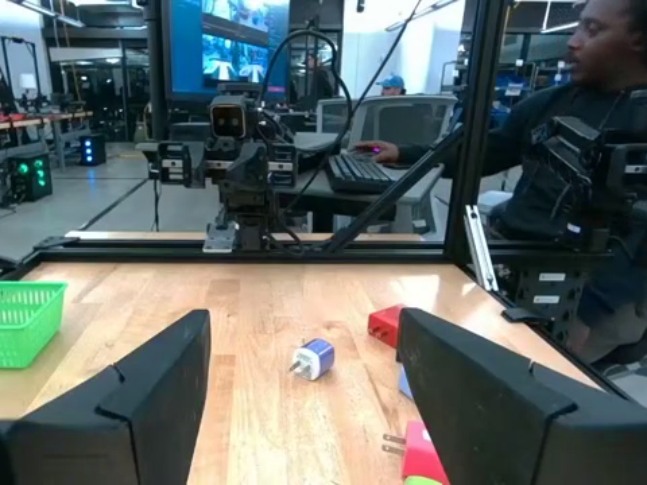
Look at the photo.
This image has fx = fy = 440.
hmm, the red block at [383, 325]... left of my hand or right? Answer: right
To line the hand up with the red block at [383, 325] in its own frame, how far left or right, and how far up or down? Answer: right: 13.3 centimetres, down: 21.1 centimetres
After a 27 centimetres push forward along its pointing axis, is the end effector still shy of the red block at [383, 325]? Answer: yes
